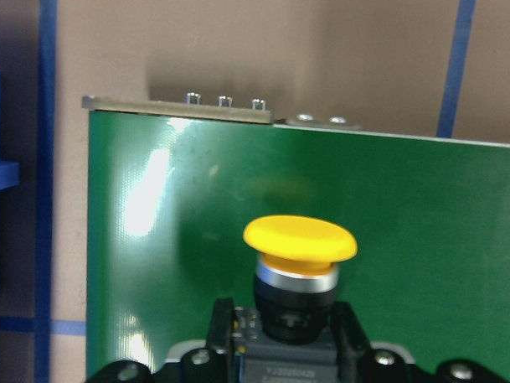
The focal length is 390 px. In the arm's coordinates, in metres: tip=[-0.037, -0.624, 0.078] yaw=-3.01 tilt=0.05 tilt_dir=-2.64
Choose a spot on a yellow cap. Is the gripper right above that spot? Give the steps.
Yellow cap: at (295, 244)
Where the gripper would land: (271, 259)
Offset right in the image ≈ 0.000 m
Offset up in the image ≈ 0.039 m
Image right, in the arm's axes = (cos(yaw), sin(yaw)) = (cos(-3.01), sin(-3.01)) = (-0.991, -0.131)
Image up, in the arm's axes = (-sin(yaw), cos(yaw)) = (0.131, -0.991)
Move = offset right * image right + offset up * image up = 0.000 * (-0.991, -0.131) + 0.039 * (0.131, -0.991) = (0.005, -0.039) m
New position = tip + move = (-0.037, -0.624) + (0.005, -0.039) = (-0.032, -0.663) m
Distance to move = sqrt(0.005^2 + (-0.039)^2) = 0.039 m
Lined up (within 0.02 m)? 0.039 >= 0.02, so no
